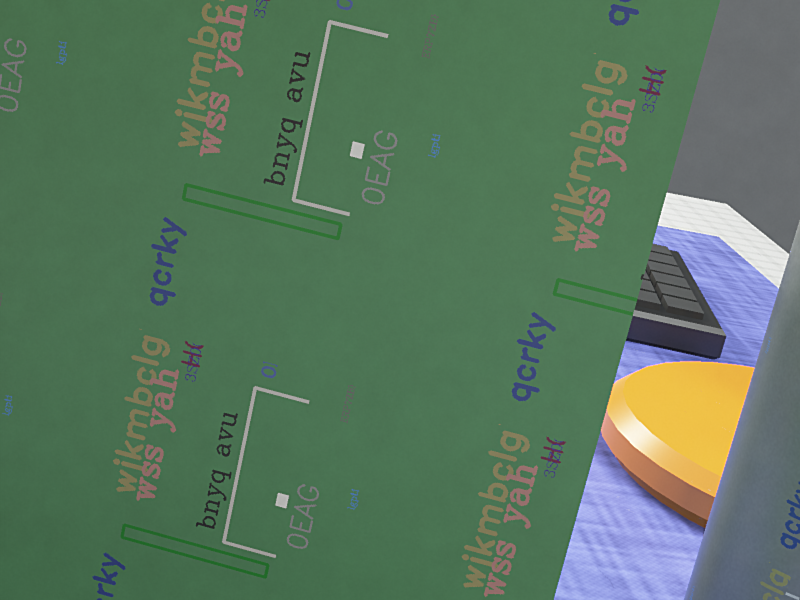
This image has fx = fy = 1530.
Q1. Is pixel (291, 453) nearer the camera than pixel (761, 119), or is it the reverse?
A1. Pixel (291, 453).

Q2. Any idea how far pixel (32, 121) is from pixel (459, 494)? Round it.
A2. 8 cm.

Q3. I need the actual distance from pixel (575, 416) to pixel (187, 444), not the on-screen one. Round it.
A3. 6 cm.

